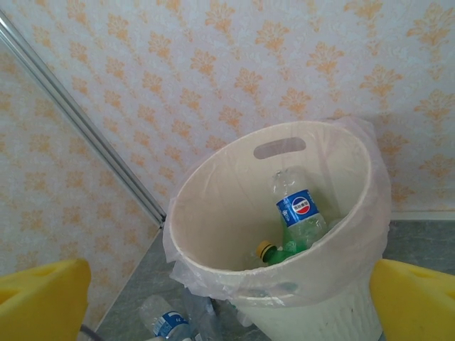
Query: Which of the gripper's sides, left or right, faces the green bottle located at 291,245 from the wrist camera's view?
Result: Right
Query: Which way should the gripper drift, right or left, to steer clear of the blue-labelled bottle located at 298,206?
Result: Left
